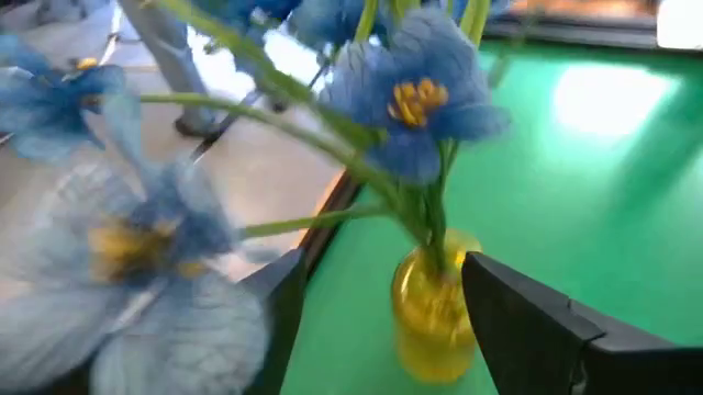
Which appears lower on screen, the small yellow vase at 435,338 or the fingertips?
The small yellow vase at 435,338

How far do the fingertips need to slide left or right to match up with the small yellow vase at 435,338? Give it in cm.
Right by 3.6 cm

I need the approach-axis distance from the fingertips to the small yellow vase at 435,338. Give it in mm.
About 68 mm

